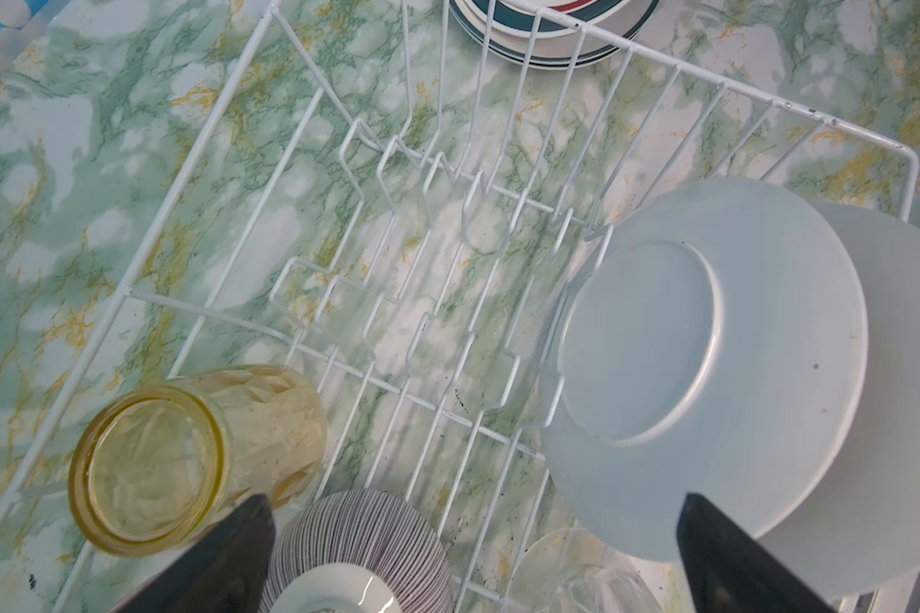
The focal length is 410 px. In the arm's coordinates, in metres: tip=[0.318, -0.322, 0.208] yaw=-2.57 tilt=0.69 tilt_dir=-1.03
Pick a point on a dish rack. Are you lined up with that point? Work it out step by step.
Dish rack: pixel (474, 190)
Going straight down, the gripper lands at: (462, 425)
Offset right in the picture ~ 0.009 m
Offset up in the picture ~ 0.158 m
Picture right, in the arm's axes = (cos(yaw), sin(yaw)) = (cos(-2.57), sin(-2.57)) = (-0.841, -0.541)
Picture up, in the arm's axes = (-sin(yaw), cos(yaw)) = (0.541, -0.841)
Move = offset right * picture right + offset up * picture up = 0.009 * (-0.841, -0.541) + 0.158 * (0.541, -0.841) = (0.078, -0.138) m
New position = tip + move = (0.318, -0.322) + (0.078, -0.138) = (0.396, -0.460) m
Length of the move = sqrt(0.078**2 + (-0.138)**2) = 0.159 m
Lined up (within 0.02 m)? 0.159 >= 0.02, so no
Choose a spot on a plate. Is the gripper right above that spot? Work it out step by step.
Plate: pixel (909, 485)
Going straight down, the gripper lands at: (462, 425)
Offset right in the picture ~ 0.154 m
Offset up in the picture ~ -0.008 m
Picture right, in the arm's axes = (cos(yaw), sin(yaw)) = (cos(-2.57), sin(-2.57)) = (-0.841, -0.541)
Picture up, in the arm's axes = (-sin(yaw), cos(yaw)) = (0.541, -0.841)
Move = offset right * picture right + offset up * picture up = 0.154 * (-0.841, -0.541) + (-0.008) * (0.541, -0.841) = (-0.134, -0.077) m
New position = tip + move = (0.318, -0.322) + (-0.134, -0.077) = (0.184, -0.399) m
Length of the move = sqrt((-0.134)**2 + (-0.077)**2) = 0.155 m
Lined up (within 0.02 m)? 0.155 >= 0.02, so no
